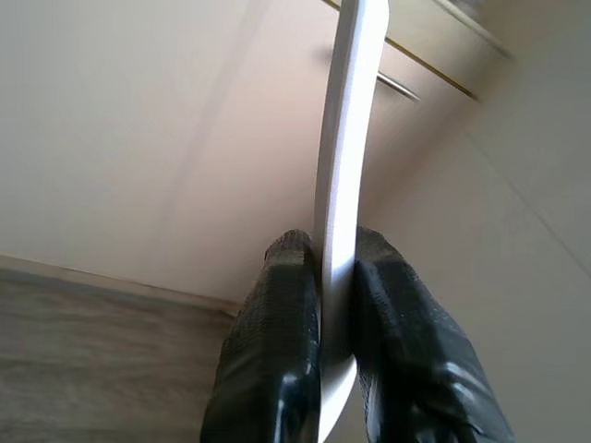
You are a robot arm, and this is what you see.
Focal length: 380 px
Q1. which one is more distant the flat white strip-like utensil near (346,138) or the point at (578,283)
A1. That's the point at (578,283).

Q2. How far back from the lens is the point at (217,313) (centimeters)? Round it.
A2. The depth is 96 cm.

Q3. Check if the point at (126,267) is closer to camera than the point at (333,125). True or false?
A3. False.

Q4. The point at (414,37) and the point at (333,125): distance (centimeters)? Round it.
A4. My estimate is 58 cm.

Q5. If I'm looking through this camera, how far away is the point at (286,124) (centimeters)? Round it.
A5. Roughly 63 cm from the viewpoint.

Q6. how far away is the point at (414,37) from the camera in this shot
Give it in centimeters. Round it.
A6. It's roughly 56 cm from the lens.

